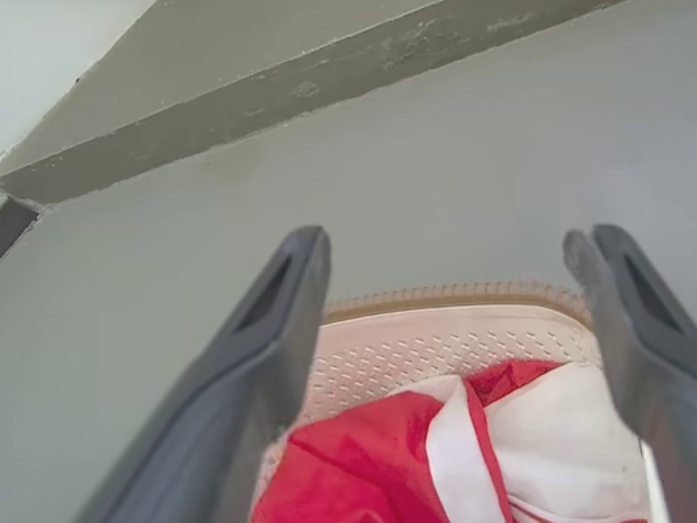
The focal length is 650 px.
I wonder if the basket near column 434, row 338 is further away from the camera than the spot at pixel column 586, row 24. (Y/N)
N

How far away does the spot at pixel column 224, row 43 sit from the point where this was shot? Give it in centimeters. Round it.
72 cm

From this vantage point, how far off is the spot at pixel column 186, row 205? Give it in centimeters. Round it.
75 cm

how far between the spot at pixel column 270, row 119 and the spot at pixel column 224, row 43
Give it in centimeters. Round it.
10 cm

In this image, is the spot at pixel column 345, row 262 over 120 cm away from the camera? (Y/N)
N

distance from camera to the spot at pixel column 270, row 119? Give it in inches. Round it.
28 in

